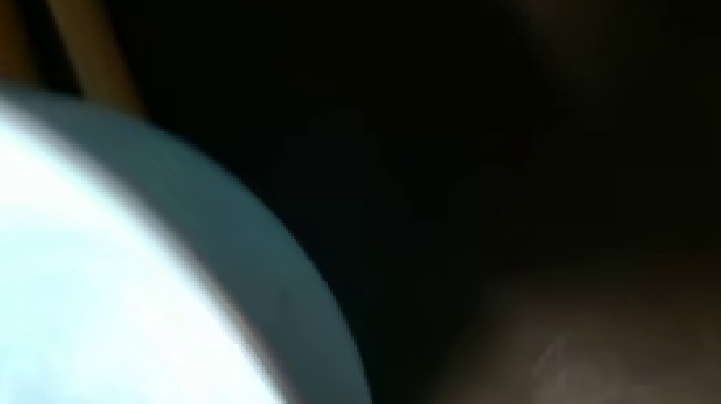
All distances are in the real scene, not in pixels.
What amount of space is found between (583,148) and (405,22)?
30 mm

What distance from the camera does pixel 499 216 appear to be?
12.1 cm

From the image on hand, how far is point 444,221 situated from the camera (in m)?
0.123

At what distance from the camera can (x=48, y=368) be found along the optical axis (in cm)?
12.7

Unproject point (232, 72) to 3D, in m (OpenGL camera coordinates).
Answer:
(-0.019, 0.019, -0.127)

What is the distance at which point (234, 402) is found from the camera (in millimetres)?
121

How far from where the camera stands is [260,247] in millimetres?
122

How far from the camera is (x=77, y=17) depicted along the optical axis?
12.7cm

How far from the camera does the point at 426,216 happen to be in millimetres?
123

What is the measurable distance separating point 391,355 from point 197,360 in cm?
2.9

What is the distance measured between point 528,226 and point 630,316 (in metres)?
0.019

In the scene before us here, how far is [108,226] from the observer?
121 mm

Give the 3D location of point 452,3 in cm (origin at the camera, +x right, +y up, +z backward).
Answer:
(1.2, 2.6, -11.6)

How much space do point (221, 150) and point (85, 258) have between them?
0.026 m

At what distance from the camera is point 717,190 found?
11.2 cm

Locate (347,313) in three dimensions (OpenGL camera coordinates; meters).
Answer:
(-0.002, -0.017, -0.130)
